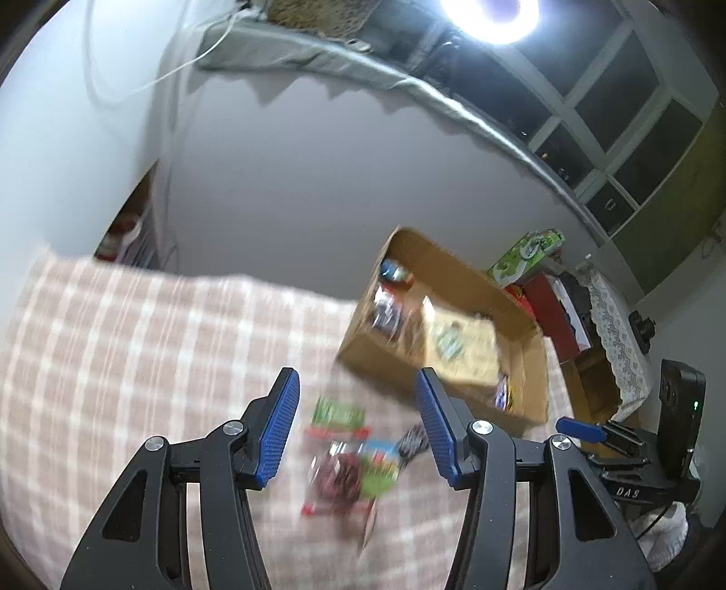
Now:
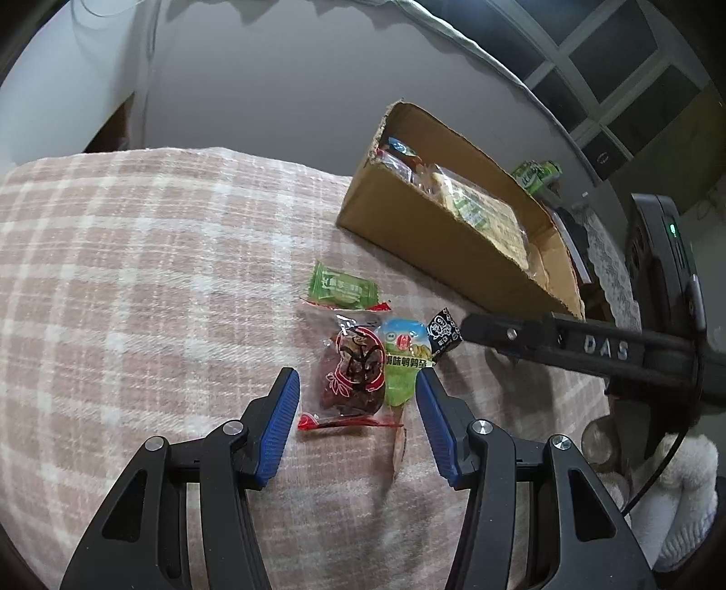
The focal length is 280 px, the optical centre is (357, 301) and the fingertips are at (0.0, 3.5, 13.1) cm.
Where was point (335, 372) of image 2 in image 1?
[328, 477]
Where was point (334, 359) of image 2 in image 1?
[328, 469]
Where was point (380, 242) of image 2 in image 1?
[370, 375]
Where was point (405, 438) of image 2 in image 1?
[375, 518]
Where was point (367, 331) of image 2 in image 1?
[351, 453]
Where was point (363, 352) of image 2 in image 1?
[347, 467]
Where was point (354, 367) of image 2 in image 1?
[340, 475]
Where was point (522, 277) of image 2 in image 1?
[485, 405]
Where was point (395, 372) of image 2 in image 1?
[370, 477]
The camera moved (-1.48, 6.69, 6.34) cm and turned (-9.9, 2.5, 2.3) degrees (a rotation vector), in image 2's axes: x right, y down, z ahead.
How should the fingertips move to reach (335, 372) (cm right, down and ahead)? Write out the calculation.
In image 1: (328, 477)
Lens distortion: too large to triangulate
Estimated depth: about 12.7 cm
Right of the camera = (x - centre x) * depth / focal length = (335 - 357) * 12.7 / 280 = -1.0 cm
Down from the camera = (y - centre y) * depth / focal length = (372 - 301) * 12.7 / 280 = 3.2 cm
Offset = (right, down, depth) - fingertips = (-1.0, 3.2, 12.7) - (0.0, 3.5, 13.1) = (-1.0, -0.3, -0.4) cm
Between the fingers? yes
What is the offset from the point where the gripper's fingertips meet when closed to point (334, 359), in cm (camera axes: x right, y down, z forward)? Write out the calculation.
In image 1: (328, 469)
Lens distortion: too large to triangulate
Estimated depth: about 13.2 cm
Right of the camera = (x - centre x) * depth / focal length = (334 - 357) * 13.2 / 280 = -1.1 cm
Down from the camera = (y - centre y) * depth / focal length = (359 - 301) * 13.2 / 280 = 2.7 cm
Offset = (right, down, depth) - fingertips = (-1.1, 2.7, 13.2) - (0.0, 3.5, 13.1) = (-1.1, -0.8, 0.1) cm
Between the fingers? yes
